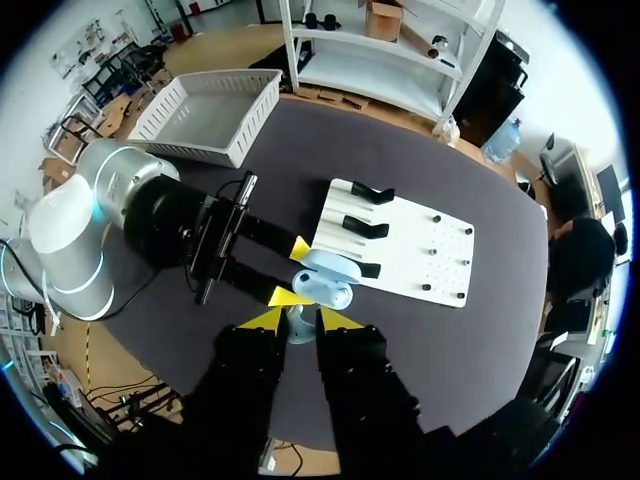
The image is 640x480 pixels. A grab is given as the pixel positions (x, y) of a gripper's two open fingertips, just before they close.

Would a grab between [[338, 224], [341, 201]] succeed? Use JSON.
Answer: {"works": false, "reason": "finger_hits_object"}

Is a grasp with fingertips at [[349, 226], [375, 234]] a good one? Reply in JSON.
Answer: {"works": false, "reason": "too_narrow"}

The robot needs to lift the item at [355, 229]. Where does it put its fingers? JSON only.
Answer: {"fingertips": [[359, 243], [365, 218]]}

